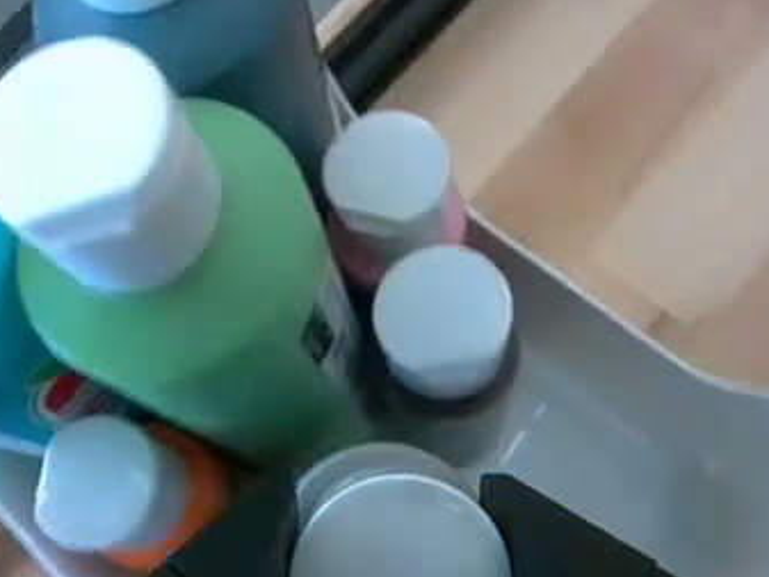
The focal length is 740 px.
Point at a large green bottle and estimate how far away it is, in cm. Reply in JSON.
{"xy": [142, 183], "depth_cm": 8.9}
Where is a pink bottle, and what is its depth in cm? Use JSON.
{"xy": [391, 188], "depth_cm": 15.2}
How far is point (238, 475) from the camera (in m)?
0.184
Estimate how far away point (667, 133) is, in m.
0.253
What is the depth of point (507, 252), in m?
0.196
